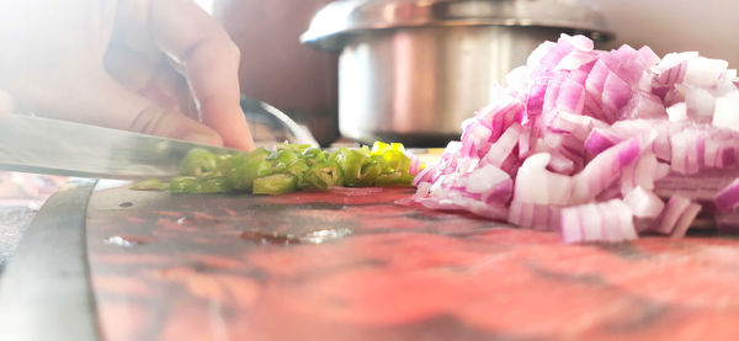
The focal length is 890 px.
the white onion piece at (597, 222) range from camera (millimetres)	224
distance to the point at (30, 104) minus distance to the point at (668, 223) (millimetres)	101
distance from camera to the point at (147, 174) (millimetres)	318
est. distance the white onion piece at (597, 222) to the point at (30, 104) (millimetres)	218
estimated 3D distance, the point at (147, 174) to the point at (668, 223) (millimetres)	180
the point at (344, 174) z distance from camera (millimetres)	323
